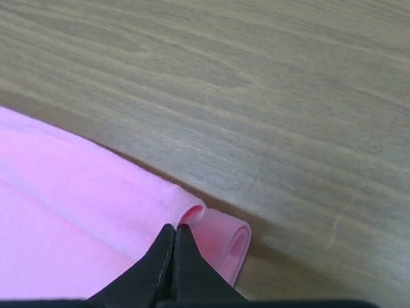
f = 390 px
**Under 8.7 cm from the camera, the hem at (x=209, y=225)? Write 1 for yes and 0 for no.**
0

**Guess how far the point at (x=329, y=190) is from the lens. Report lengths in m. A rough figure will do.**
0.19 m

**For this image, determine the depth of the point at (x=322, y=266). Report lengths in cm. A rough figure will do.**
18 cm

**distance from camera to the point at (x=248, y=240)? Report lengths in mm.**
192 mm

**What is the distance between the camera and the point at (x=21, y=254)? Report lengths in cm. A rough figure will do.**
24 cm

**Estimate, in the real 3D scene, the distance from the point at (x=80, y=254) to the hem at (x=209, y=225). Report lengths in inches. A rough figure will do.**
3 in

